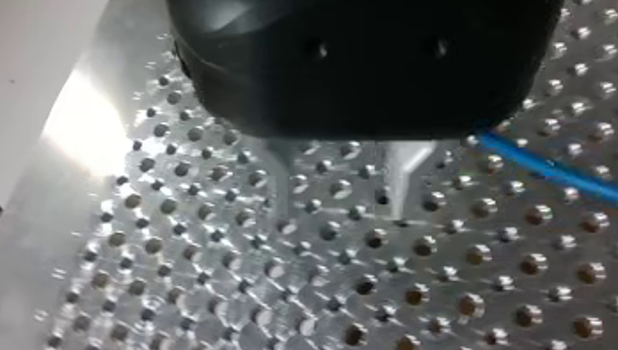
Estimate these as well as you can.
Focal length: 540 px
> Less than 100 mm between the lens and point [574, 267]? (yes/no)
No
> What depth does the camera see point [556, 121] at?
23.2 cm
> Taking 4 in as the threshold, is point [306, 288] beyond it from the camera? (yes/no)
Yes
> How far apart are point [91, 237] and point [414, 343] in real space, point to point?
15.9 cm
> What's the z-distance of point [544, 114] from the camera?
23.5 cm
